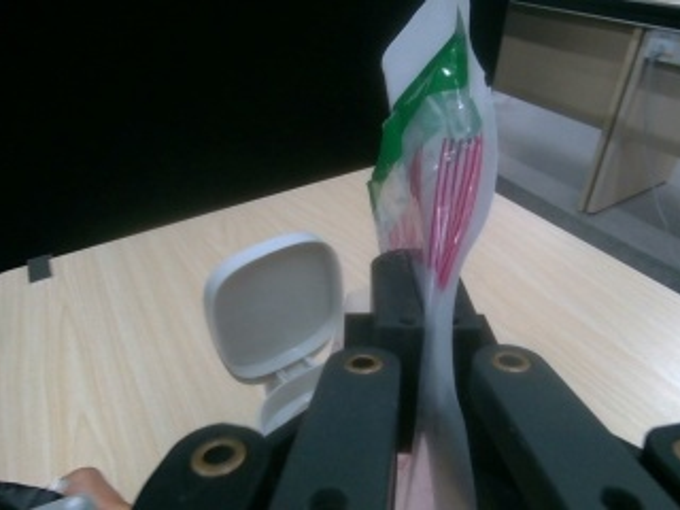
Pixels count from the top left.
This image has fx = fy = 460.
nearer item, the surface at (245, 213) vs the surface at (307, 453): The surface at (307, 453)
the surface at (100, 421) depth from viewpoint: 36 cm
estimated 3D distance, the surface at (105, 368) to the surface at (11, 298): 16 cm
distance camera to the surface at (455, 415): 7 cm
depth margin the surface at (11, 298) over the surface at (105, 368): 8 cm
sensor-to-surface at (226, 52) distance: 70 cm
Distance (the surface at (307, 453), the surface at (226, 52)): 74 cm
